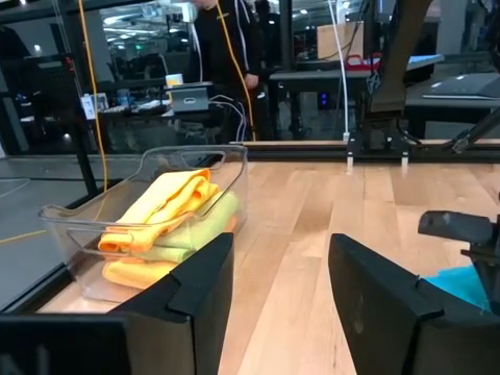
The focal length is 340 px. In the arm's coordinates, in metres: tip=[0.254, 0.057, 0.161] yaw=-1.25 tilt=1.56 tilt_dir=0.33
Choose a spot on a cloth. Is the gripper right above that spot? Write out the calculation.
Cloth: pixel (457, 280)
Going straight down, the gripper lands: below the picture
Offset right in the picture ≈ 0.164 m
Offset up in the picture ≈ 0.163 m
Picture right, in the arm's axes = (cos(yaw), sin(yaw)) = (cos(-1.25), sin(-1.25)) = (0.315, -0.949)
Picture up, in the arm's axes = (-sin(yaw), cos(yaw)) = (0.949, 0.315)
Move = offset right × picture right + offset up × picture up = 0.164 × (0.315, -0.949) + 0.163 × (0.949, 0.315) = (0.206, -0.104) m
Target = tip + move = (0.254, 0.057) + (0.206, -0.104) = (0.460, -0.047) m
Length of the move = √(0.206² + (-0.104)²) = 0.231 m
Lined up (within 0.02 m)? 0.231 ≥ 0.02, so no
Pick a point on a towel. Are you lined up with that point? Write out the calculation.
Towel: pixel (131, 272)
Going straight down, the gripper lands: below the picture
Offset right in the picture ≈ -0.160 m
Offset up in the picture ≈ 0.222 m
Picture right, in the arm's axes = (cos(yaw), sin(yaw)) = (cos(-1.25), sin(-1.25)) = (0.315, -0.949)
Picture up, in the arm's axes = (-sin(yaw), cos(yaw)) = (0.949, 0.315)
Move = offset right × picture right + offset up × picture up = -0.160 × (0.315, -0.949) + 0.222 × (0.949, 0.315) = (0.160, 0.222) m
Target = tip + move = (0.254, 0.057) + (0.160, 0.222) = (0.414, 0.279) m
Length of the move = √(0.160² + 0.222²) = 0.274 m
Lined up (within 0.02 m)? 0.274 ≥ 0.02, so no
